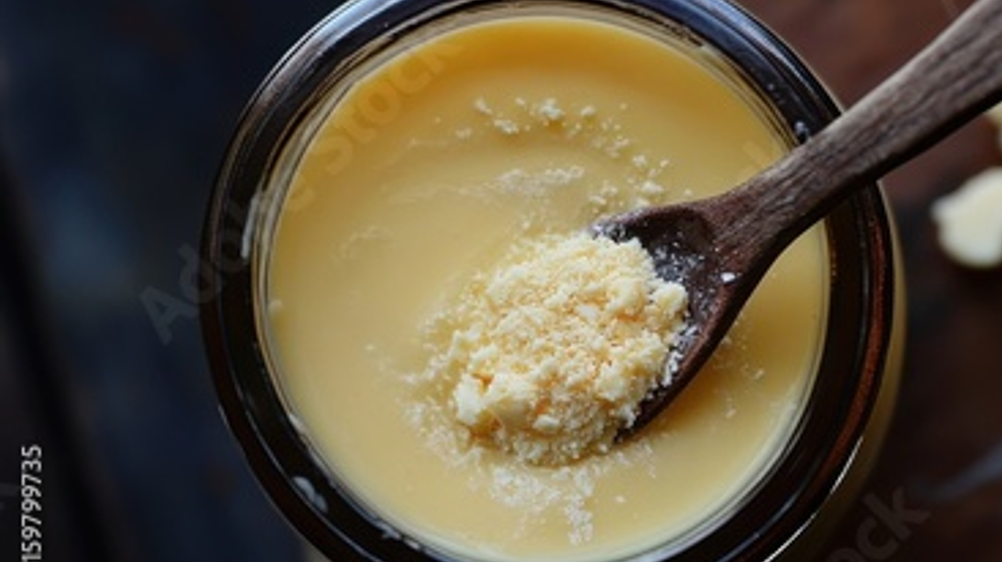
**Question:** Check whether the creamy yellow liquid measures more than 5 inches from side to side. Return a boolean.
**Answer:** false

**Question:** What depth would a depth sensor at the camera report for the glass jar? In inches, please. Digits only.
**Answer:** 11.5

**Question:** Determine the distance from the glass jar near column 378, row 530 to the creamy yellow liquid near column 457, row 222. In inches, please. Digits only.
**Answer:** 1.4

